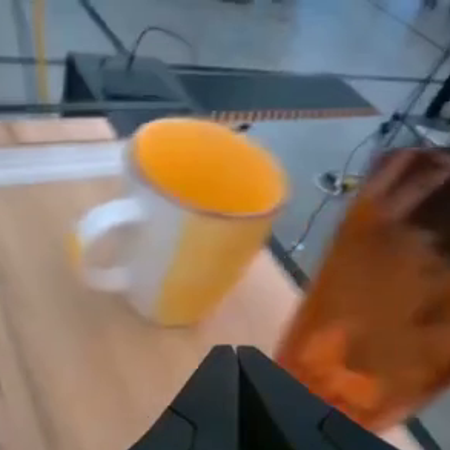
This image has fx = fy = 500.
Check whether the width of the mug at x=206, y=181 is under 4 in. Format: JSON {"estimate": true}
I'm curious how long the mug at x=206, y=181 is. In inches, please. Format: JSON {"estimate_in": 4.4}
closer one? the mug at x=206, y=181 / the handle at x=117, y=214
Format: JSON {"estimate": "handle"}
